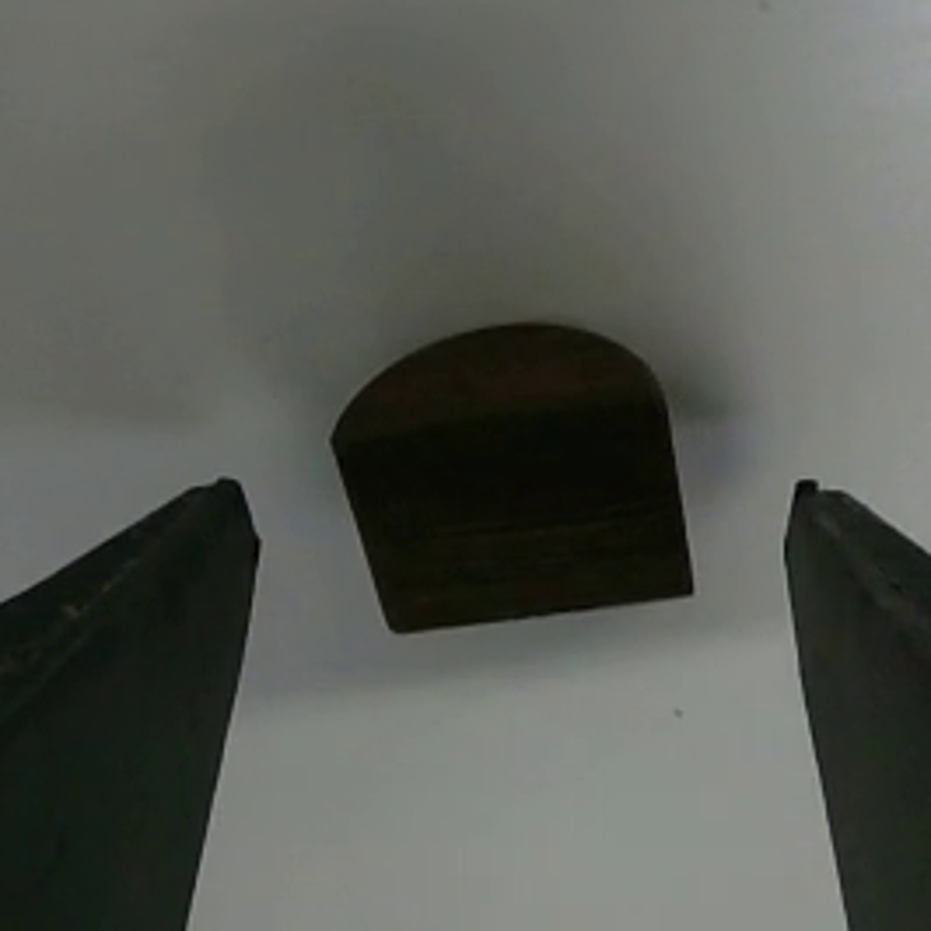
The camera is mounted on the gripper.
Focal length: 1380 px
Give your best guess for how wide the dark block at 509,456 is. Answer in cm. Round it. 4
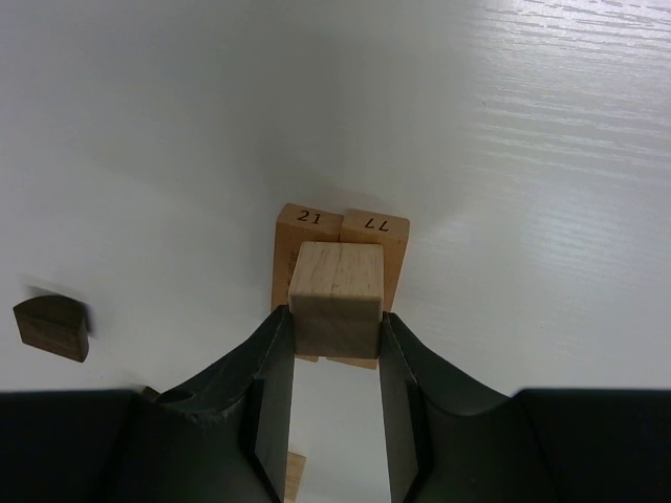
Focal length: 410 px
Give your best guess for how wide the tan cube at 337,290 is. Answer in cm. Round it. 3
